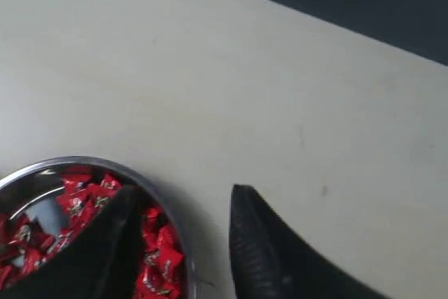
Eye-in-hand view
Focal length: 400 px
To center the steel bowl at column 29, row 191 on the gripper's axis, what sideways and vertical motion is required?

5.9 inches to the left; 5.5 inches down

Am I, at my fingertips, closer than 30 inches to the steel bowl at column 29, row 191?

yes

